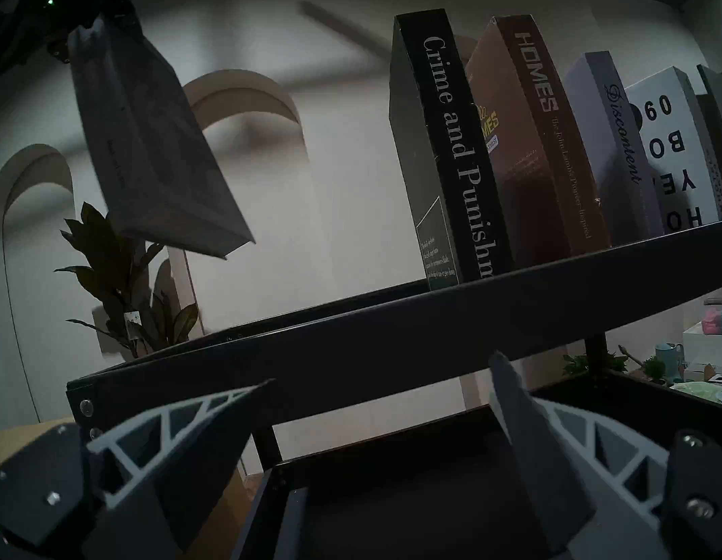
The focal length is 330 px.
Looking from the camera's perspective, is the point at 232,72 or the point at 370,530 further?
the point at 232,72

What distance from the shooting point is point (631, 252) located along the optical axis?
0.217 meters

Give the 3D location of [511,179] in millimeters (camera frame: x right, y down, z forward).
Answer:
(141, -96, 301)

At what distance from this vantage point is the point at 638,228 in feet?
0.862

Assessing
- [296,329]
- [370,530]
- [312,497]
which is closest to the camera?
[296,329]

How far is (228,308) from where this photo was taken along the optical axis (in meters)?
1.807

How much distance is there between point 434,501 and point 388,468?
0.129 m

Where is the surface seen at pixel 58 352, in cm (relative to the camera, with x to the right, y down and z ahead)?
(-180.2, 40.8, 169.1)

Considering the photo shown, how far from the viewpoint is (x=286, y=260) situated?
1.833 metres

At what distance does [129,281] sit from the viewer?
1.449 meters

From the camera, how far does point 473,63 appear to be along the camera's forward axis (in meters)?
0.310

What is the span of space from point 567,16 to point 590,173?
2.618 m

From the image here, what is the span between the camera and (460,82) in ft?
0.756

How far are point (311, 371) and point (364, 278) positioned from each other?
1468 mm

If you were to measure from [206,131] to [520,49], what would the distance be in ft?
6.561

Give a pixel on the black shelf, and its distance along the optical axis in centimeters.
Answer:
(417,321), 20.6 centimeters

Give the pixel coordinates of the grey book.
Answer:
(149, 148)

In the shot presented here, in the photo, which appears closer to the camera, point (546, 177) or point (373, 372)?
point (373, 372)

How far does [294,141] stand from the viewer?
1866 millimetres
